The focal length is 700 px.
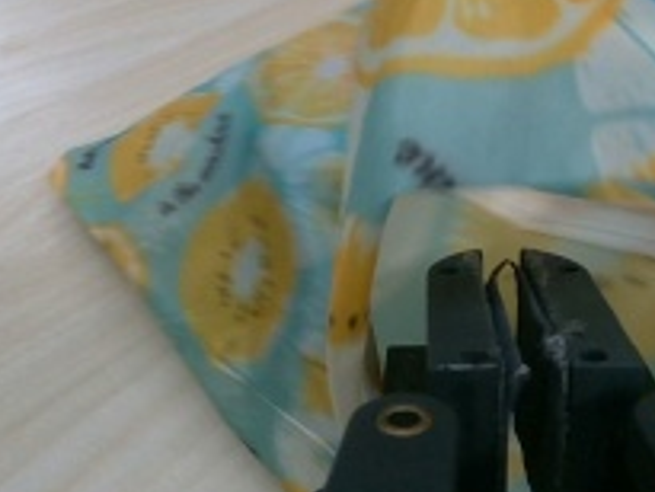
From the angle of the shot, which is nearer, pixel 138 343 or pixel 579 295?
pixel 579 295

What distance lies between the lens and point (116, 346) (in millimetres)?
230

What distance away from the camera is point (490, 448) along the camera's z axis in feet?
0.25

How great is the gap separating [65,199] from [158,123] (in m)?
0.05

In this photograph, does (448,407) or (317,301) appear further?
(317,301)

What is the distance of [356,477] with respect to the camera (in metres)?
0.06

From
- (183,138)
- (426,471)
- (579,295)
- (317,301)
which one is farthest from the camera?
(183,138)

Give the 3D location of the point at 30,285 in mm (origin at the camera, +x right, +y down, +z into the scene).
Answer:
(-94, 13, 243)

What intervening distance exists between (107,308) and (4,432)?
0.04 m

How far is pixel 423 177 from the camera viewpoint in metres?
0.13

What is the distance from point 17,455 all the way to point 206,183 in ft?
0.31

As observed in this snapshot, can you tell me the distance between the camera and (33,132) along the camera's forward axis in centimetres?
27.4

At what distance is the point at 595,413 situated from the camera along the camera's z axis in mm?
72

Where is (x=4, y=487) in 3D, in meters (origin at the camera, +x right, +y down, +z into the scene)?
(-0.089, 0.068, 0.211)

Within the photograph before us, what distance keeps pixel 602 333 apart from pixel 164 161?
0.570 feet

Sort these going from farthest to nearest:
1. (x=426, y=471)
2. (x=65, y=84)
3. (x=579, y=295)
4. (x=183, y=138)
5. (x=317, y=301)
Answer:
1. (x=65, y=84)
2. (x=183, y=138)
3. (x=317, y=301)
4. (x=579, y=295)
5. (x=426, y=471)

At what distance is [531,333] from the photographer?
0.286ft

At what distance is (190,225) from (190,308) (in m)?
0.03

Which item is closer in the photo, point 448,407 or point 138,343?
point 448,407

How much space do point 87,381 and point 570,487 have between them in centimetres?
18.2

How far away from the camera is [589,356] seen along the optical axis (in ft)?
0.25

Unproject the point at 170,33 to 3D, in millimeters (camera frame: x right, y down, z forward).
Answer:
(-62, -86, 298)

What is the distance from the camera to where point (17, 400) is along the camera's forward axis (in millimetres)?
223
